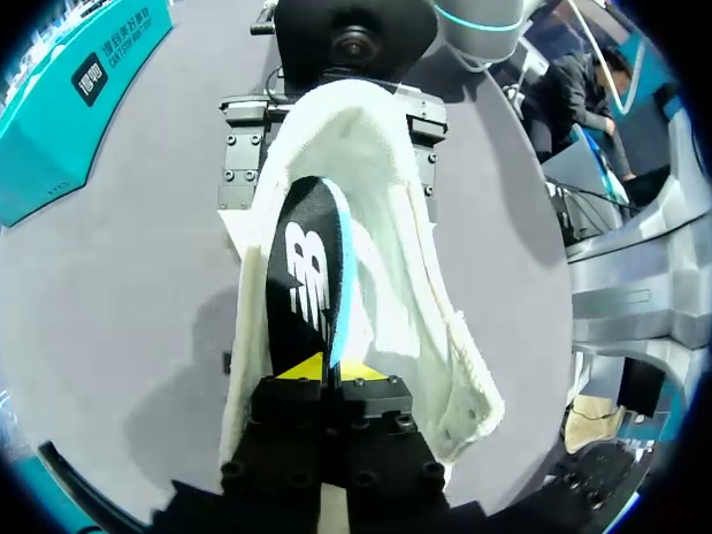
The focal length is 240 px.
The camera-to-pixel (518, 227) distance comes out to 235 mm.
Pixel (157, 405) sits 120 mm from the camera.
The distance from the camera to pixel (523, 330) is 215 mm.
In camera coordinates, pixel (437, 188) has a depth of 212 mm.
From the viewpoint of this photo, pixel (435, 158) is 130 mm away.
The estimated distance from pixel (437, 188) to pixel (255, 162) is 164 mm.
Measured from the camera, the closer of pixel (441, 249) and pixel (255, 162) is pixel (255, 162).
